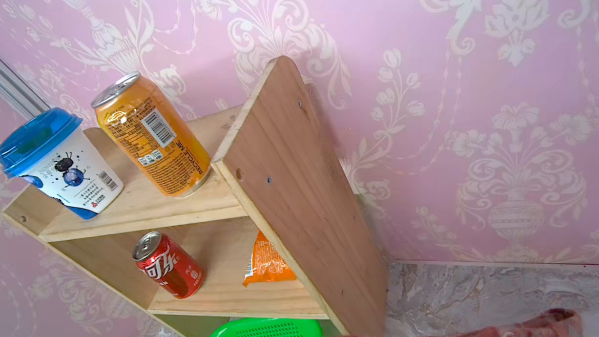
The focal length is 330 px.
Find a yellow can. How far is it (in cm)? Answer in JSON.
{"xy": [138, 117], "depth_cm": 30.9}
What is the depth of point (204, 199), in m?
0.351
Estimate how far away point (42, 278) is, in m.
0.719
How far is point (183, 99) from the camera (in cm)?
57.8
